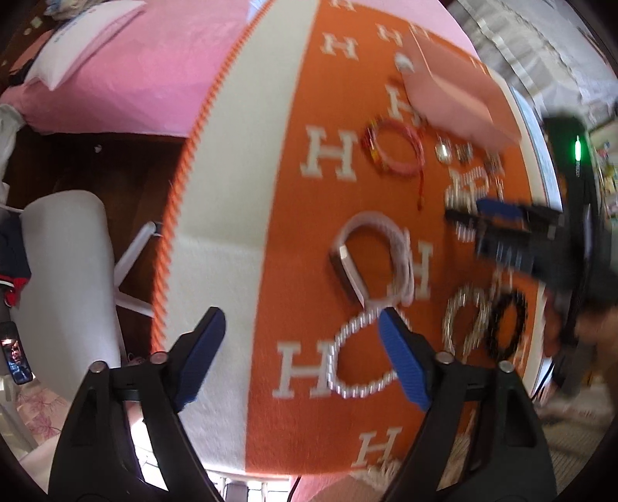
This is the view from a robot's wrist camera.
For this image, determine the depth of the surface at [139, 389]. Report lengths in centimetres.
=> 5.3
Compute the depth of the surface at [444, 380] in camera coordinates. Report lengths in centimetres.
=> 6.0
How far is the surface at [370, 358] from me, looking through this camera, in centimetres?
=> 16.4
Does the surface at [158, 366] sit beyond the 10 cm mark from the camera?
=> No
